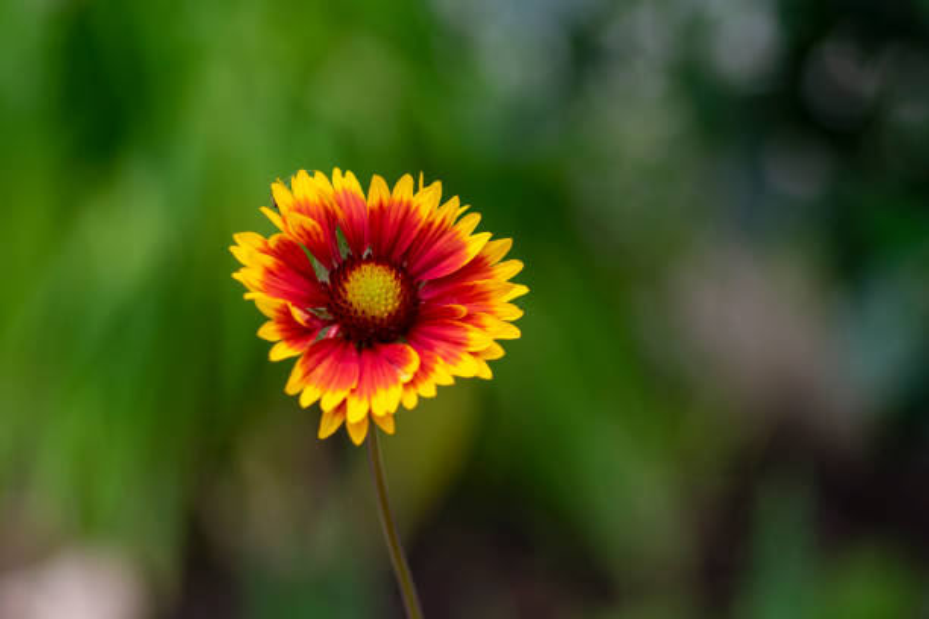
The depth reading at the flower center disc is 29.3 cm.
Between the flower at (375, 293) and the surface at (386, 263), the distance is 1.2 cm.
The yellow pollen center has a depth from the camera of 29.6 cm.
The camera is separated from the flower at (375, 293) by 29.5 cm.
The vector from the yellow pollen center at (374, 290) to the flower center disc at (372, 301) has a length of 0.4 cm.
